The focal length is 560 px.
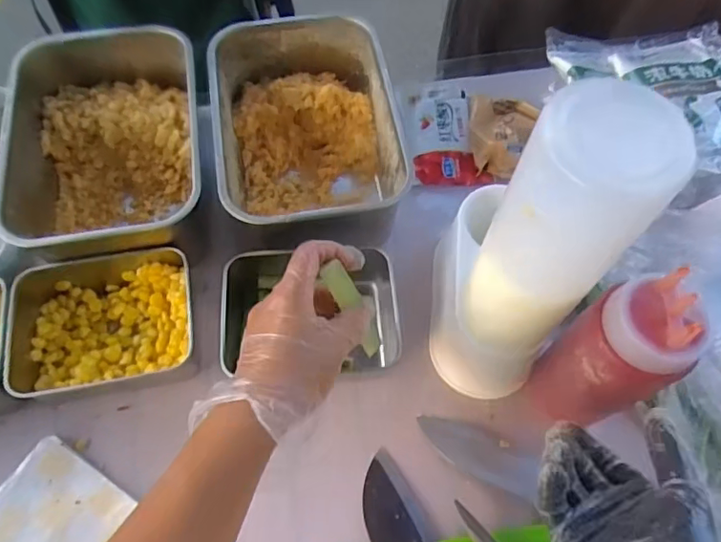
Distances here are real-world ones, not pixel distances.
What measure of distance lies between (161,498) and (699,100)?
53.0 centimetres

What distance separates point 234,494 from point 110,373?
0.21m

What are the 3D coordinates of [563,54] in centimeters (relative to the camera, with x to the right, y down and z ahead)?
(21.0, -22.3, 57.4)

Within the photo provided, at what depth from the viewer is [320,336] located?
0.33 m

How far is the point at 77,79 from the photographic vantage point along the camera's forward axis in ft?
1.77

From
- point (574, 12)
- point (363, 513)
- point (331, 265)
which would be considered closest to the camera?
point (331, 265)

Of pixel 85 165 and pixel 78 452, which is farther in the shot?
pixel 85 165

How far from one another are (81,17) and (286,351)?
0.57m

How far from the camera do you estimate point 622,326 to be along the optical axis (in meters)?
0.33

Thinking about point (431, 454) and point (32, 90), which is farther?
point (32, 90)

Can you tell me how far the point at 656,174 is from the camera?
0.23m

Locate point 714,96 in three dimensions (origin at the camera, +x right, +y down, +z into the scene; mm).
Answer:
(321, -158, 503)

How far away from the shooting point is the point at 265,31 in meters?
0.53

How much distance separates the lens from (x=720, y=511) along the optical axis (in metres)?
0.36

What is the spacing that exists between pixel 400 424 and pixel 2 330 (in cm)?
31.4

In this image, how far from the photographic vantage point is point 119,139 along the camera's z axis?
0.52 meters

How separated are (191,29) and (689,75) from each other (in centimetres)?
54.8

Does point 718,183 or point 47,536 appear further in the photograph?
point 718,183

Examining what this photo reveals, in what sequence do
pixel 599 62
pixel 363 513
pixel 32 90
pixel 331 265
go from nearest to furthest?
pixel 331 265 → pixel 363 513 → pixel 32 90 → pixel 599 62

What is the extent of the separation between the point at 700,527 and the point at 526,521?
0.479 feet

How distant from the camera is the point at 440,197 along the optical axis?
55.4cm

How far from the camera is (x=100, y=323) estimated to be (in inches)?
18.86

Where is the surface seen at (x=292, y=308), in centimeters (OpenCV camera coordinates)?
(-4.1, 2.3, 34.0)
